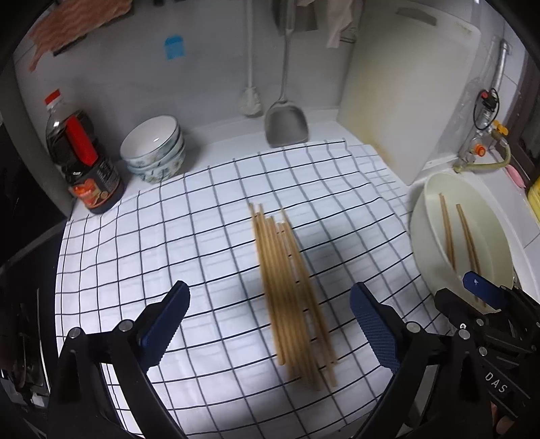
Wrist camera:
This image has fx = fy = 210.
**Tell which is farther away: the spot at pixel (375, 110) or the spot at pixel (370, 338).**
I think the spot at pixel (375, 110).

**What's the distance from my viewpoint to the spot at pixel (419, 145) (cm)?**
Maybe 31.1 cm.

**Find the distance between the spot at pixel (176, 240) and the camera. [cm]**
I'd estimate 28.9 cm.

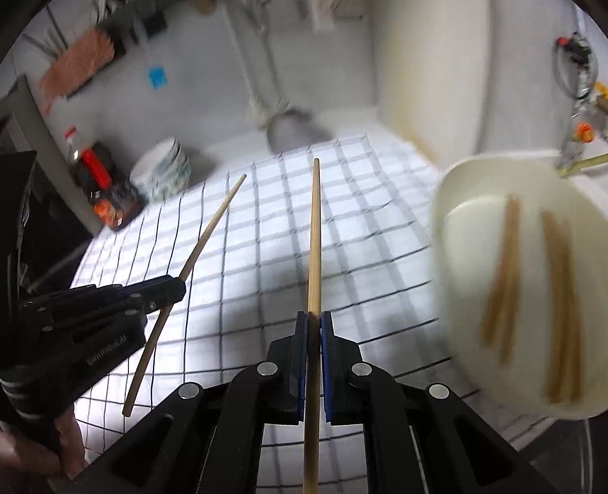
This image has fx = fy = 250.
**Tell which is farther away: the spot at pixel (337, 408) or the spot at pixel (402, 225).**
I think the spot at pixel (402, 225).

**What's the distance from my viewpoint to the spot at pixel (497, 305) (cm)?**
Maybe 16.7 cm.

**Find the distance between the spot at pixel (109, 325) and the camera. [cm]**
I'd estimate 8.3 cm.

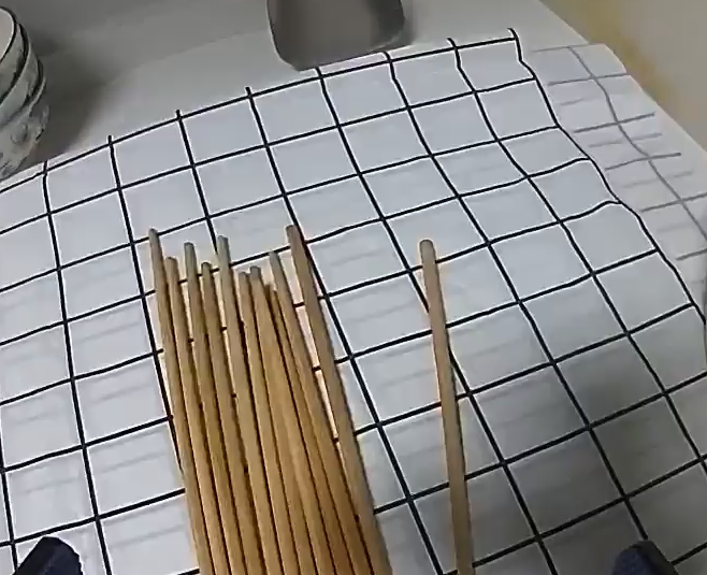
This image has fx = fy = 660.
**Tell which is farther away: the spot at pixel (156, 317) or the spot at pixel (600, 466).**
I think the spot at pixel (156, 317).

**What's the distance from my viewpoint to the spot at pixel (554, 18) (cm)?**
Maybe 51.3 cm.

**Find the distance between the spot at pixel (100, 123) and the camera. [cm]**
I'd estimate 44.9 cm.

